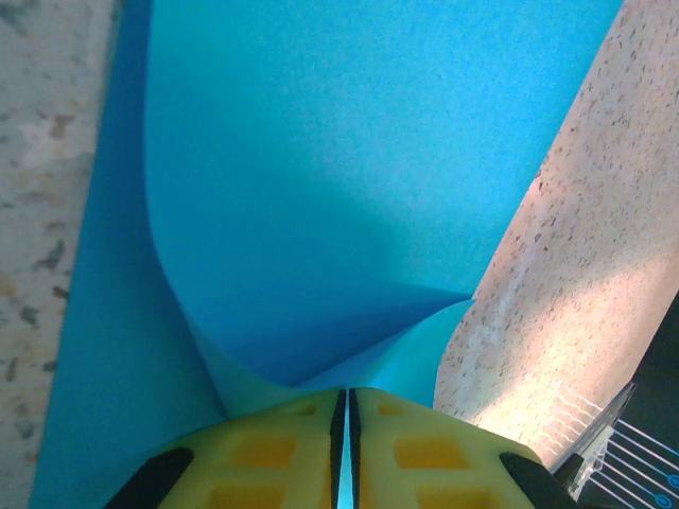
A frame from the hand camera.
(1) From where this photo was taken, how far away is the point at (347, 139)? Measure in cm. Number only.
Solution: 6.7
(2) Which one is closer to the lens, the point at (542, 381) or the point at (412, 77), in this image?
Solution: point at (412, 77)
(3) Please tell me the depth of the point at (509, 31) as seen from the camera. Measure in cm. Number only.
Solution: 8.4
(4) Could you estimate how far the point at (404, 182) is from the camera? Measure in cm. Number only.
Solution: 8.1
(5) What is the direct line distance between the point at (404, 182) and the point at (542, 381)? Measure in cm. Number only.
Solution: 18.4
